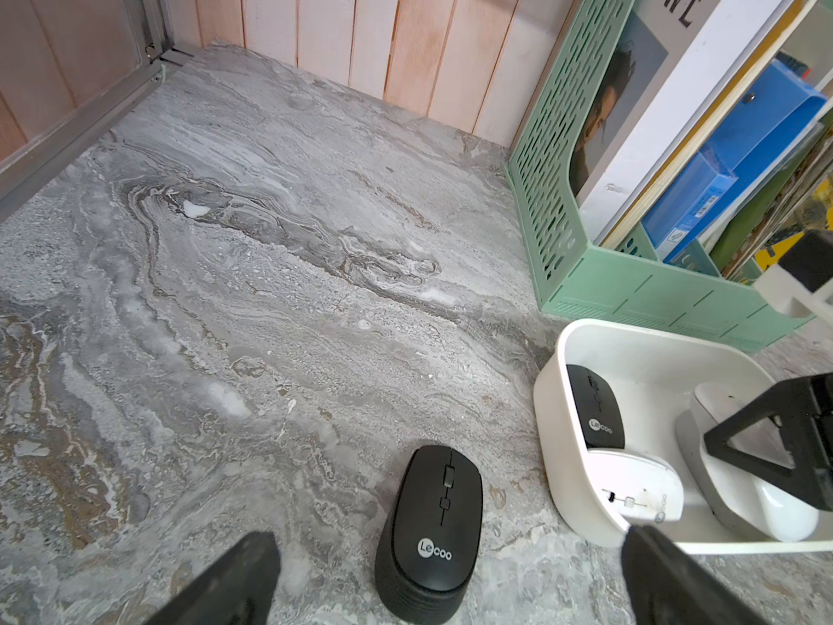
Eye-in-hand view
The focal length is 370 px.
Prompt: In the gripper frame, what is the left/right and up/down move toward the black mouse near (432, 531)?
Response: 1.0 cm left, 10.5 cm down.

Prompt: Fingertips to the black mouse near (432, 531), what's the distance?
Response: 13.2 cm.

